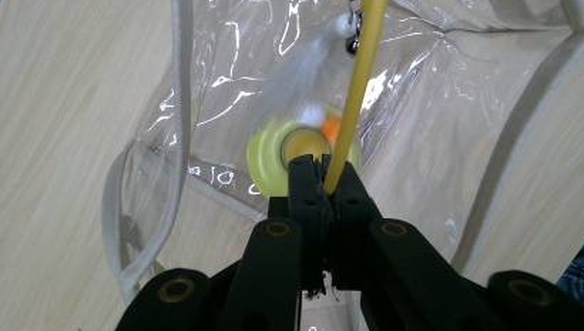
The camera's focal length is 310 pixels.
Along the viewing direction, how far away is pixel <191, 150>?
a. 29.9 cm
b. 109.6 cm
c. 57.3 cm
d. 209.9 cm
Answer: a
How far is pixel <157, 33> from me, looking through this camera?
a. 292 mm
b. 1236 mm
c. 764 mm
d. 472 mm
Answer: a
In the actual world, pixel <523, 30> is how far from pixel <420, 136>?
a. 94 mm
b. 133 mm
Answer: b
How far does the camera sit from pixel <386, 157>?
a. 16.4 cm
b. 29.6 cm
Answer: b
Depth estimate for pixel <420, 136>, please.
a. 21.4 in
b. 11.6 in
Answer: b
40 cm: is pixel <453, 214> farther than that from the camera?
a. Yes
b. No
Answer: b
